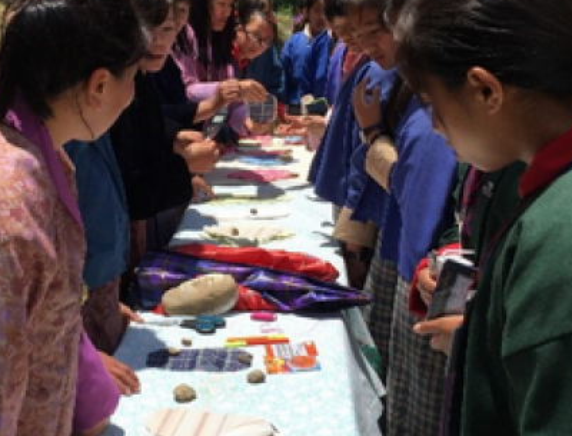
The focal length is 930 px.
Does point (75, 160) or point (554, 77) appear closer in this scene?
point (554, 77)

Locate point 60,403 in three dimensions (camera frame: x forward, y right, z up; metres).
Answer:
(1.38, -0.34, -0.28)

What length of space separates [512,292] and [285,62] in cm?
582

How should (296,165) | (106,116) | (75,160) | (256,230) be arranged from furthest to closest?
1. (296,165)
2. (256,230)
3. (75,160)
4. (106,116)

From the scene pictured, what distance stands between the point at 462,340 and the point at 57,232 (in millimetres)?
549

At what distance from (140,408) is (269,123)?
10.9 feet

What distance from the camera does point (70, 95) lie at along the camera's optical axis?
1.33 metres

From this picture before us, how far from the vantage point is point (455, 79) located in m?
1.20

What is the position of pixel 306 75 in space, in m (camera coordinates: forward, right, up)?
(6.44, 0.14, 1.00)

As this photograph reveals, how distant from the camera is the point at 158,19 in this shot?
2724 millimetres

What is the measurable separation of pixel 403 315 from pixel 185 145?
907 mm

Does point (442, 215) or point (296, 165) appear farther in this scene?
point (296, 165)

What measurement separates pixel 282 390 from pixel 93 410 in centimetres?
47

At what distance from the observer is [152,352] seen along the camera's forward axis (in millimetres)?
2230

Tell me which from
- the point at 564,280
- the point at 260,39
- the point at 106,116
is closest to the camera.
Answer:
the point at 564,280

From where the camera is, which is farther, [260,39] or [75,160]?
[260,39]

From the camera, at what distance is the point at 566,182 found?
103 centimetres

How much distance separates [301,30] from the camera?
22.4 ft

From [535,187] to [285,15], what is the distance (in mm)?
21657

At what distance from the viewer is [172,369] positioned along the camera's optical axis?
2142 mm

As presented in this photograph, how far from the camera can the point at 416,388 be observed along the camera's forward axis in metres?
2.35

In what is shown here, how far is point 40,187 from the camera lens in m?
1.17

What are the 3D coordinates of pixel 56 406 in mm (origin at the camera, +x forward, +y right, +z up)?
(1359, -338, -278)
